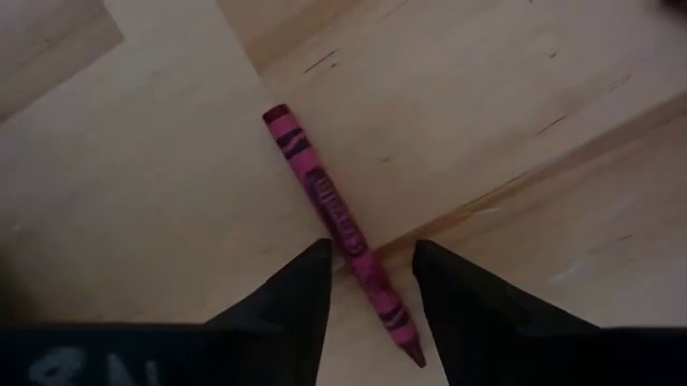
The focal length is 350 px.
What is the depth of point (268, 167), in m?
0.096
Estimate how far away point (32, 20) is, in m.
0.090
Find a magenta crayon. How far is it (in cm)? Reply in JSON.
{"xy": [296, 148], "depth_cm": 9.1}
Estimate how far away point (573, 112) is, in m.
0.090
